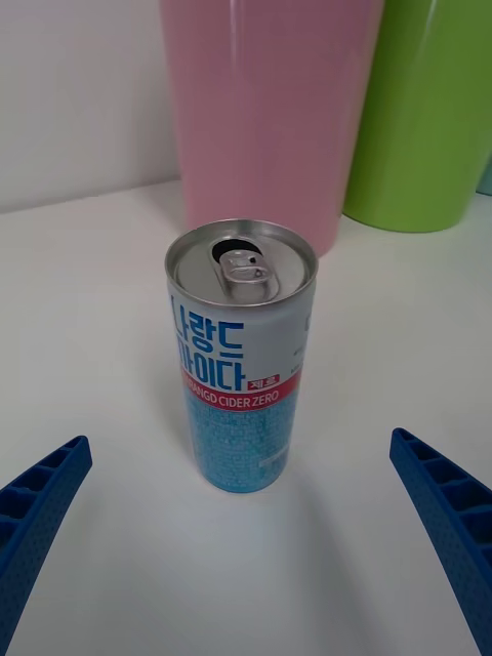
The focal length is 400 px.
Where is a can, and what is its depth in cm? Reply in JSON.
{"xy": [241, 311], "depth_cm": 12.1}
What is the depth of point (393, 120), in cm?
34.5
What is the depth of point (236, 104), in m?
0.269
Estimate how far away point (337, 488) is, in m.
0.203
